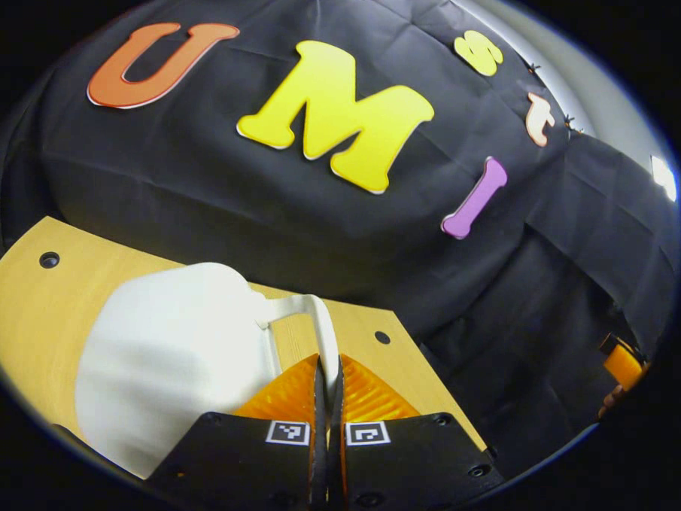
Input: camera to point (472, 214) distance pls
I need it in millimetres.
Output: 647 millimetres, roughly.
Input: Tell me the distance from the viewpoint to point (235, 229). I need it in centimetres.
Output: The camera is 45.8 centimetres from point (235, 229).
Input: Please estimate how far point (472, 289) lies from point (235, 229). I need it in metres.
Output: That's roughly 0.771 metres.
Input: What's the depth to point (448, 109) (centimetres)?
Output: I'd estimate 45.6 centimetres.
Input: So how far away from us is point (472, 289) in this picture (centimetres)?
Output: Somewhere near 75.6 centimetres.
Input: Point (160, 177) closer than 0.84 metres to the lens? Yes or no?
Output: Yes.
